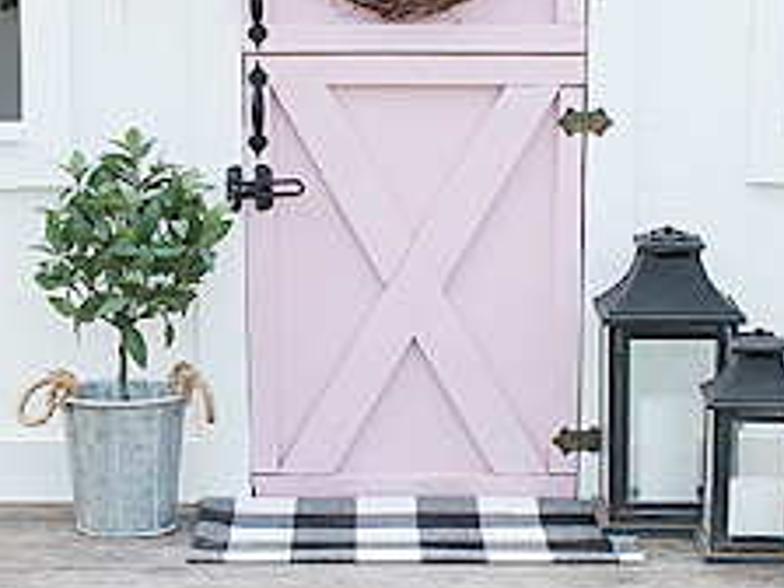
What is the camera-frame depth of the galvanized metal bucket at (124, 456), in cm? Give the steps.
Edge pixels: (134, 376), (134, 536)
Physical size parallel to the image plane ≈ 37.9 cm
Size in pixels = 536 - 376 = 160 px
Focal length ≈ 2020 px
Distance = focal length × physical size / size in pixels = 2020 × 37.9 / 160 = 478.5 cm
